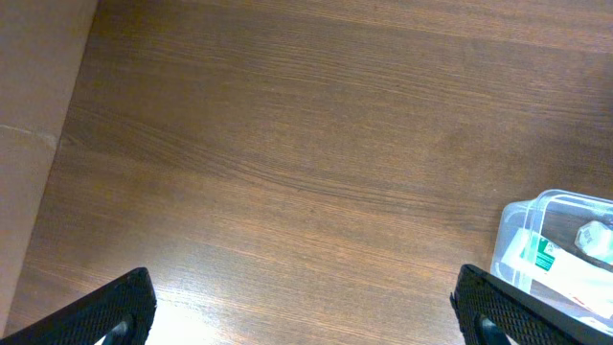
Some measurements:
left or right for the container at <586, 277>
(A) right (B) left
A

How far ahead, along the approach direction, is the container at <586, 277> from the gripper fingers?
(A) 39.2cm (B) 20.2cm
B

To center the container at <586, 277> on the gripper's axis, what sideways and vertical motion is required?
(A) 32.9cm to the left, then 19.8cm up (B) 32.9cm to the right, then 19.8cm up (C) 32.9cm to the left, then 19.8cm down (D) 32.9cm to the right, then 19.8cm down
D

